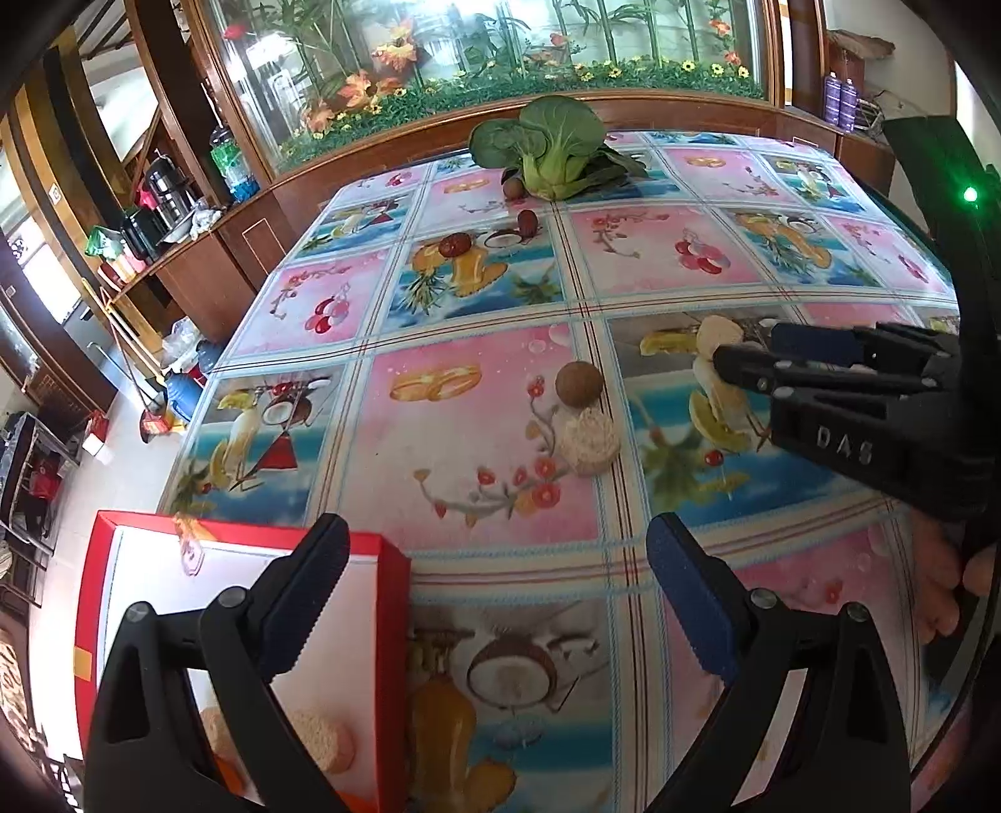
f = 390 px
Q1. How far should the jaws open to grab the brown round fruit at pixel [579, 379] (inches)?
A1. 0.9 in

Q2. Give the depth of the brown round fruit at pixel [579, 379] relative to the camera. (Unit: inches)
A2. 6.8 in

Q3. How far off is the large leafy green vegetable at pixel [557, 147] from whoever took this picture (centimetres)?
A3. 28.0 cm

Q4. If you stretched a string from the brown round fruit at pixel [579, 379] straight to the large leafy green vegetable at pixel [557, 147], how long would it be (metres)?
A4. 0.245 m

